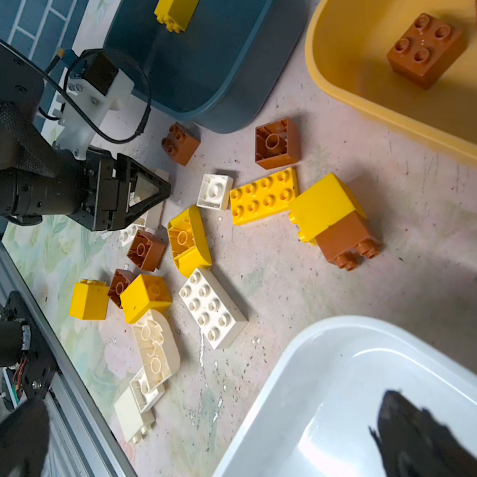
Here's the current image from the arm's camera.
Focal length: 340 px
To set a cup at the far right of the pair in the image, next to which object should it go, the small yellow plastic brick near (263, 198) or the yellow lego near (177, 4)?
A: the yellow lego
B: the small yellow plastic brick
B
If a cloth were dragged sideways across the view toward the right, which would be the final one it met, the yellow lego near (177, 4) or the small yellow plastic brick near (263, 198)?
A: the small yellow plastic brick
B: the yellow lego
A
